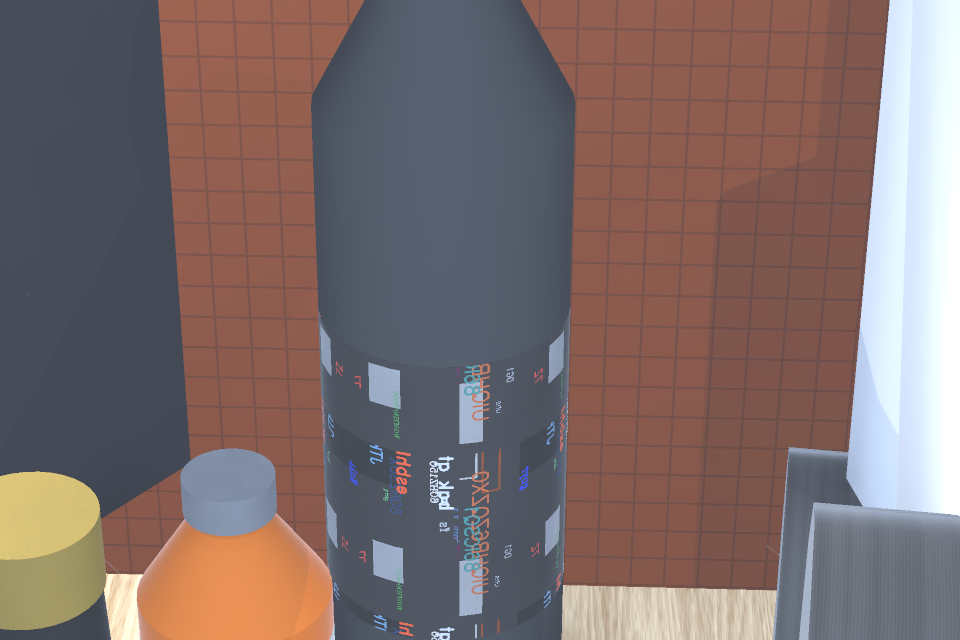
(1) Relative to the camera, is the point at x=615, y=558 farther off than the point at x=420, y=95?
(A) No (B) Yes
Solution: B
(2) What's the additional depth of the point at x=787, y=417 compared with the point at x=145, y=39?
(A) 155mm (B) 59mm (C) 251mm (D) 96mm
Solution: C
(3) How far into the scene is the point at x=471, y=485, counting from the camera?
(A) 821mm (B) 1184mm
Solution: A
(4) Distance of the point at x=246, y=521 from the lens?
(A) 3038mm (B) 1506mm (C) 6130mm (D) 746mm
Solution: D
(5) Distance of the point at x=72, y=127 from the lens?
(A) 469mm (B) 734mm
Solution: B
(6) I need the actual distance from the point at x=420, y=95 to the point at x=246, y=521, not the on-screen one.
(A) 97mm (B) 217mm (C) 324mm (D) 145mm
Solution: D
